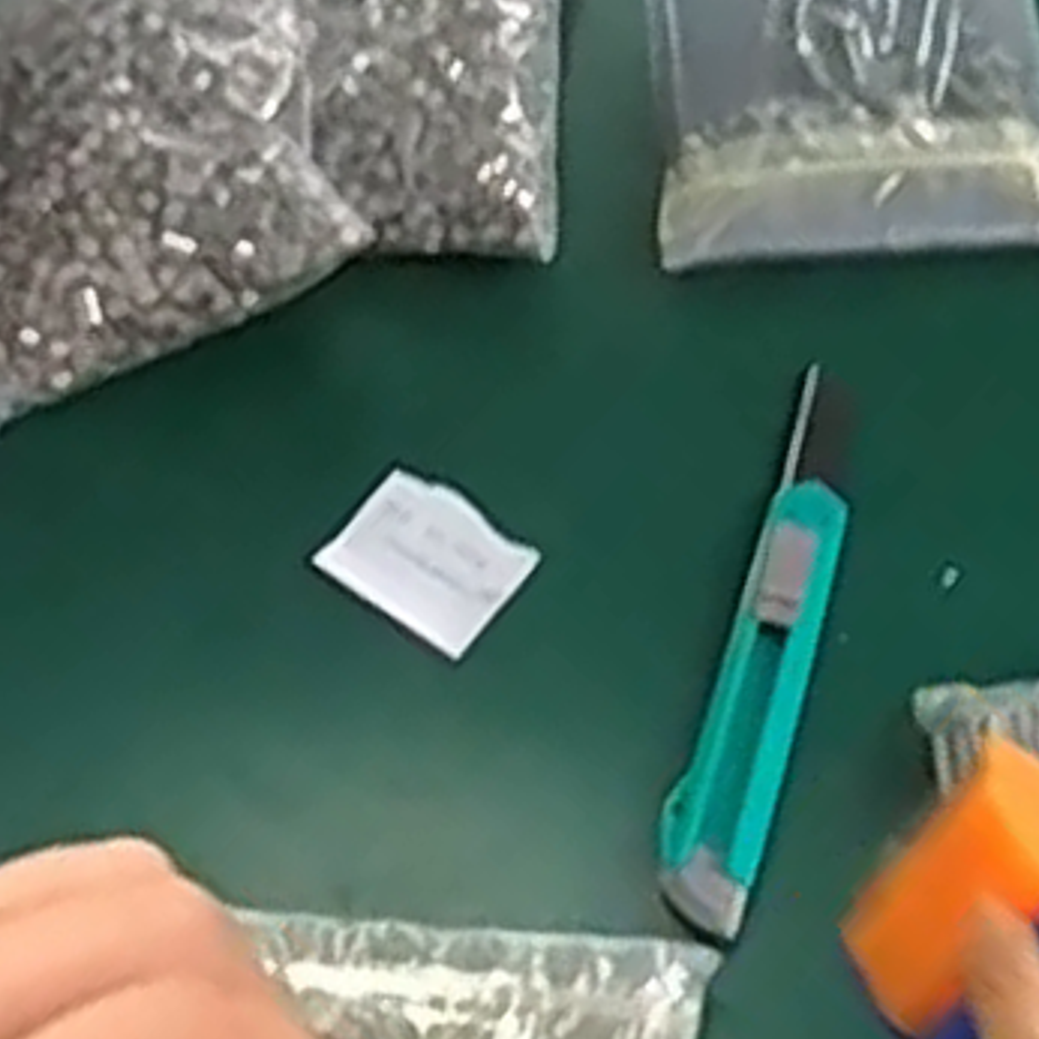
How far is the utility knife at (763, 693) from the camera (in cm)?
58.7
